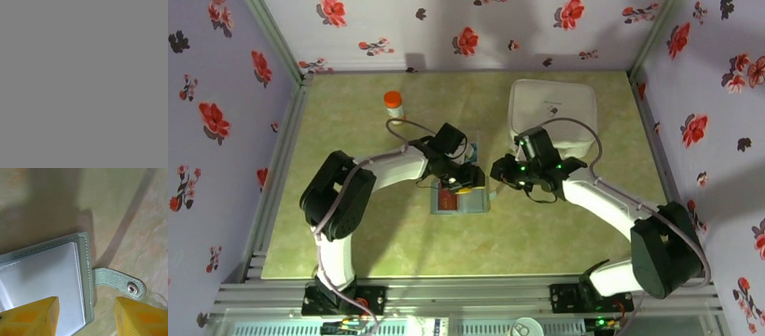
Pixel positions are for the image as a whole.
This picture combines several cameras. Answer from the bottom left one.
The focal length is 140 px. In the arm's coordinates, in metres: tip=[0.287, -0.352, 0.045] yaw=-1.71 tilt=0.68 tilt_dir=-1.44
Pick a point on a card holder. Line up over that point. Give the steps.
Card holder: pixel (43, 273)
Going straight down, the gripper lands at: (70, 281)
Error right in the image: about -0.021 m
Error up in the image: about 0.013 m
Image right, in the arm's axes = (cos(yaw), sin(yaw)) = (cos(-1.71), sin(-1.71)) = (-0.139, -0.990)
Image up, in the arm's axes = (-sin(yaw), cos(yaw)) = (0.990, -0.139)
Move = error right * image right + error up * image up = -0.021 * (-0.139, -0.990) + 0.013 * (0.990, -0.139) = (0.016, 0.019) m
Target = tip + move = (0.287, -0.352) + (0.016, 0.019) = (0.303, -0.333) m
Distance to move = sqrt(0.016^2 + 0.019^2) = 0.025 m
Lined up to begin with (within 0.02 m)? 0.025 >= 0.02, so no
